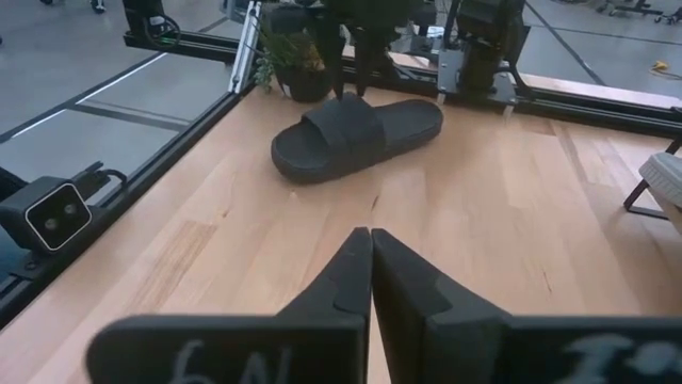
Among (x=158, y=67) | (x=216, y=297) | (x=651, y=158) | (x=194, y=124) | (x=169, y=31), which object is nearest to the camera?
(x=216, y=297)

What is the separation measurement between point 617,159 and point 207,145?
549 mm

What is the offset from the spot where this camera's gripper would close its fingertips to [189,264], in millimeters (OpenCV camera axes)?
(-139, 45, 180)

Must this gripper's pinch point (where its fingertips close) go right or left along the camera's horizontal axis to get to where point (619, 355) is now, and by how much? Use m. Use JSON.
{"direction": "right", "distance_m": 0.017}

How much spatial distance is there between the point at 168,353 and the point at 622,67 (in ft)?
14.539

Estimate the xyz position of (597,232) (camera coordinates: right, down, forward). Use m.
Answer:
(0.268, 0.045, 0.355)

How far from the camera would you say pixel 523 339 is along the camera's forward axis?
3.6 centimetres

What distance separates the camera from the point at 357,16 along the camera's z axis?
1.077ft

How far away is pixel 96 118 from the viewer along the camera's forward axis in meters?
2.029

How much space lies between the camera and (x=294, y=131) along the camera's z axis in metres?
0.403

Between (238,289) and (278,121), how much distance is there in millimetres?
272

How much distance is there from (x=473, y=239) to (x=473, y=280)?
0.162 feet

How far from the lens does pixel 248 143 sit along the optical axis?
43.4cm

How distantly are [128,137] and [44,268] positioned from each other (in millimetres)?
1929

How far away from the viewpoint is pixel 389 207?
1.187 ft

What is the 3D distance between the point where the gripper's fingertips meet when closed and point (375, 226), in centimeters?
23.1

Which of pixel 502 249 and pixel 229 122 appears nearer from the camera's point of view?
pixel 502 249

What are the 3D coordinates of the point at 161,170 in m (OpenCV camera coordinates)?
(-0.199, -0.021, 0.379)

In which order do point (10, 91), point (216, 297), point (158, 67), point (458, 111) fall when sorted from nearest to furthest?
point (216, 297) → point (458, 111) → point (10, 91) → point (158, 67)

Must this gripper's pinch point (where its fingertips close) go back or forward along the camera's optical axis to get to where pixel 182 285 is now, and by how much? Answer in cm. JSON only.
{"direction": "forward", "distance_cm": 16.4}

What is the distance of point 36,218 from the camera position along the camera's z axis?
0.835ft

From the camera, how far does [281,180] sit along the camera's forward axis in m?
0.382

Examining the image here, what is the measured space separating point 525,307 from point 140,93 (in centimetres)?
263.4

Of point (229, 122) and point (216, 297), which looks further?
point (229, 122)

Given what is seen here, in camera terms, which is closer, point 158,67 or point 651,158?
point 651,158

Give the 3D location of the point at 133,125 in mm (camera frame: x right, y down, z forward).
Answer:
(-1215, -374, 1997)

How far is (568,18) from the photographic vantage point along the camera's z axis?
177.41 inches
